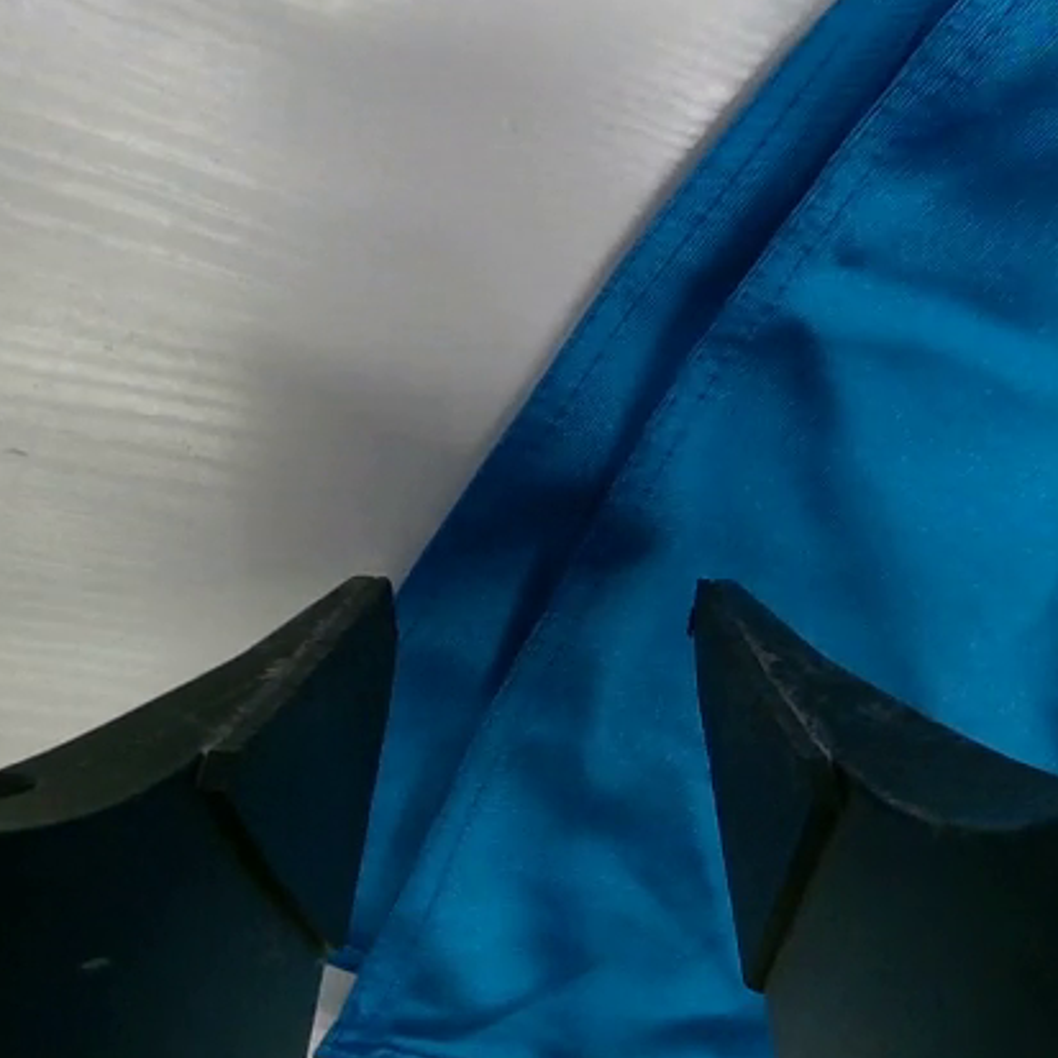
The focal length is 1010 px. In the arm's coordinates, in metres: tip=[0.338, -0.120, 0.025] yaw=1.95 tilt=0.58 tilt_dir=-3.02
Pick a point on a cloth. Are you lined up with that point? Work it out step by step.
Cloth: pixel (992, 359)
Going straight down, the gripper lands at: (529, 559)
Gap right in the picture ≈ 0.077 m
Gap up in the picture ≈ 0.031 m
Picture right, in the arm's axes = (cos(yaw), sin(yaw)) = (cos(1.95), sin(1.95)) = (-0.370, 0.929)
Picture up, in the arm's axes = (-sin(yaw), cos(yaw)) = (-0.929, -0.370)
Move = gap right · picture right + gap up · picture up = 0.077 · (-0.370, 0.929) + 0.031 · (-0.929, -0.370) = (-0.057, 0.060) m
New position = tip + move = (0.338, -0.120) + (-0.057, 0.060) = (0.281, -0.060) m
Length of the move = √((-0.057)² + 0.060²) = 0.083 m
Lined up (within 0.02 m)? 0.083 ≥ 0.02, so no
